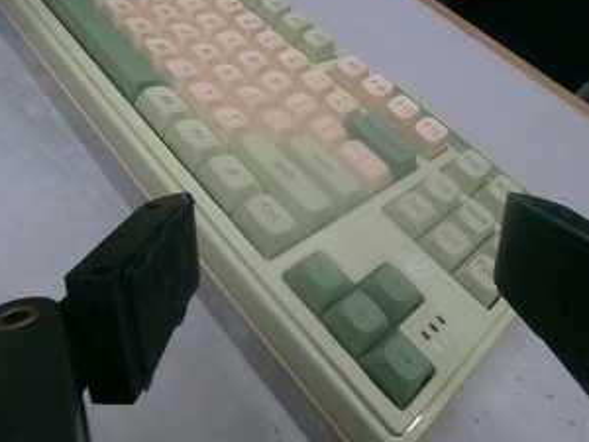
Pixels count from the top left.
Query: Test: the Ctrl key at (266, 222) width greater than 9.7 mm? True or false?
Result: True
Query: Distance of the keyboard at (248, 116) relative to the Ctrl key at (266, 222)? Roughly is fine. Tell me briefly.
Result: Best guess: 62 mm.
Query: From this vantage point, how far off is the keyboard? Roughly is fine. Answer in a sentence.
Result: I'd say 193 mm.
